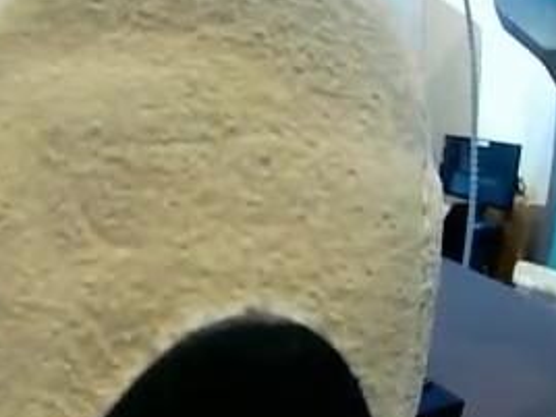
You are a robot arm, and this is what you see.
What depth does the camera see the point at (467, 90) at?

276.5 cm

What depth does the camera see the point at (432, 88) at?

263.2 cm

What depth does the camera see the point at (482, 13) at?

309.6 cm

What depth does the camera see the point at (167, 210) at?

4.9 cm

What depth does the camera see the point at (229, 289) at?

5.0 cm

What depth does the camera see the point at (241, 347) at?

5.0 cm

